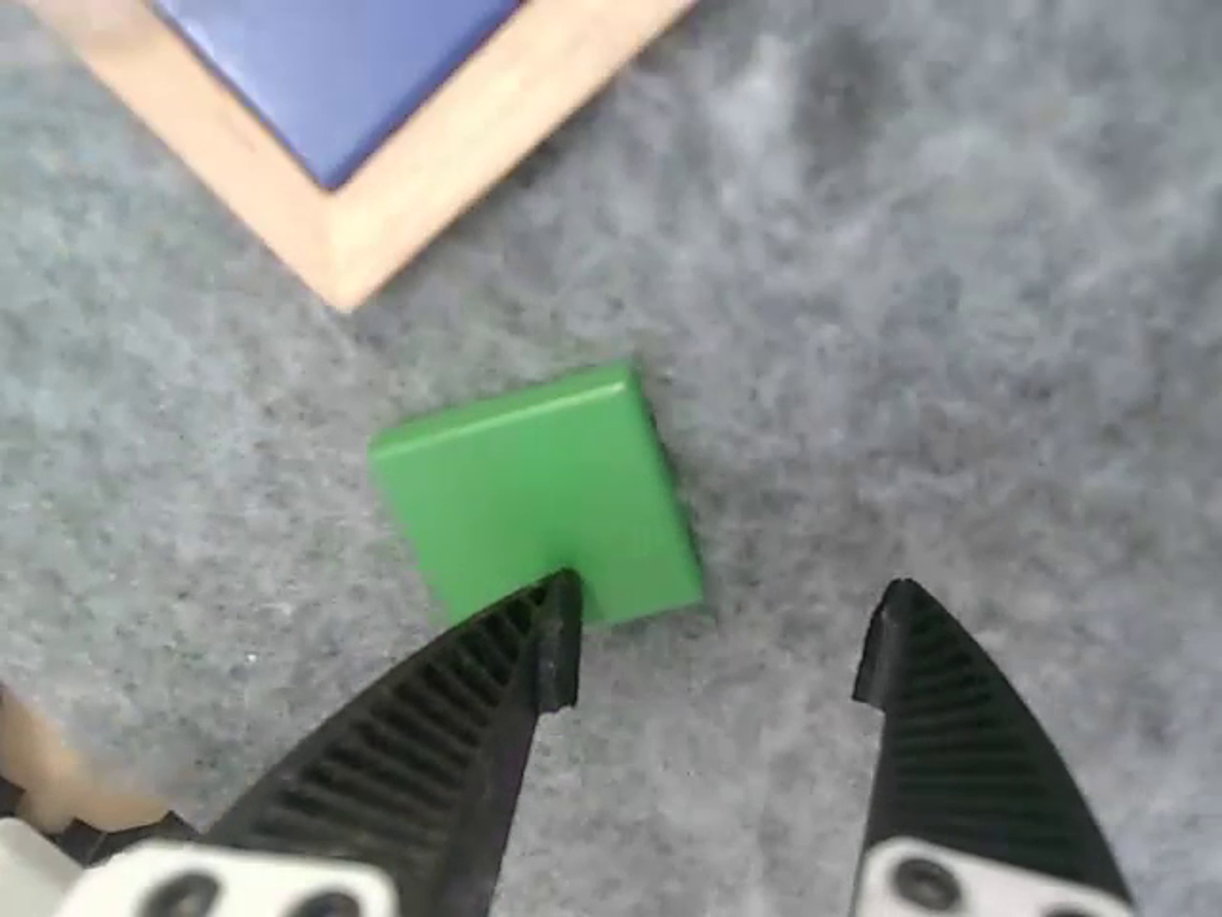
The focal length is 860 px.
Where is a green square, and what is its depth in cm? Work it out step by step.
Position in the image: (535, 493)
Opposite edges: (414, 552), (671, 476)
Span in pixels = √((671 − 414)² + (552 − 476)²) = 268 px
Actual span ≈ 3.8 cm
Depth = focal length × actual span / span in pixels = 860 × 3.8 / 268 = 12.2 cm
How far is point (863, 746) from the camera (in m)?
0.140
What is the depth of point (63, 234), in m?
0.108
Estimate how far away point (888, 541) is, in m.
0.123
